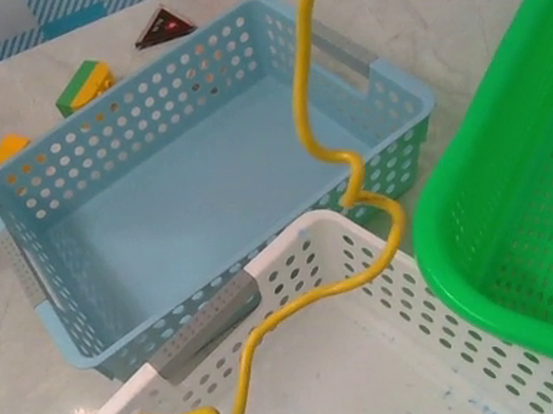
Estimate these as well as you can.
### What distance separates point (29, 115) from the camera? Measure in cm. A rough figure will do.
60 cm

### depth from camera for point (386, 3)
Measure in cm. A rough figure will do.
59 cm

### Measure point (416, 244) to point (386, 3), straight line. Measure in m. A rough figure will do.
0.35 m

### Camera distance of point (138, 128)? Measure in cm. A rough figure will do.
50 cm

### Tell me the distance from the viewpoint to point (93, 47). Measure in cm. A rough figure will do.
65 cm

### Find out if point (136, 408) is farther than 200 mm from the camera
yes

